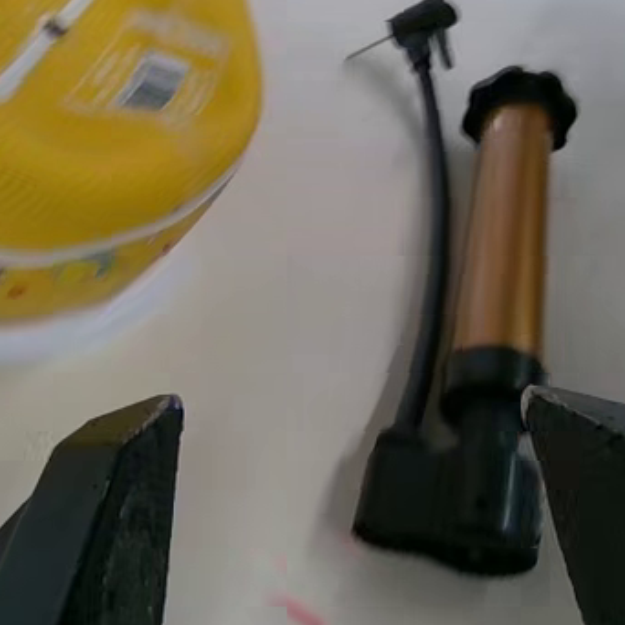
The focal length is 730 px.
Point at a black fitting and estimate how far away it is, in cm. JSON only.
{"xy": [512, 86], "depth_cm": 28.0}
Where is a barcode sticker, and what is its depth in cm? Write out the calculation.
Location: (154, 83)
Endpoints: (134, 73), (173, 96)
Span in the image = √((173 − 134)² + (96 − 73)²) = 45 px
Actual span ≈ 1.1 cm
Distance = focal length × actual span ÷ span in the image = 730 × 1.1 ÷ 45 = 17.8 cm
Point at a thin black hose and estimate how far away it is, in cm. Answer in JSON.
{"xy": [410, 412], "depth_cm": 21.0}
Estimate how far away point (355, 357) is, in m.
0.227
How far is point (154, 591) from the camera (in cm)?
7.9
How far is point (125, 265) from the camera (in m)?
0.206
